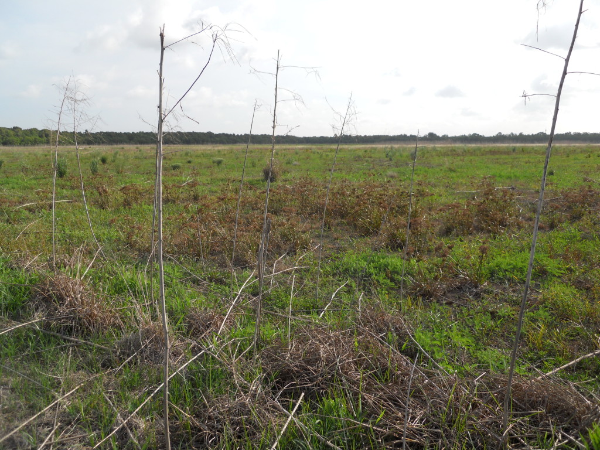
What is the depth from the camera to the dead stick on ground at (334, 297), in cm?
320.9
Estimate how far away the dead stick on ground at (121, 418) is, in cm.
185.3
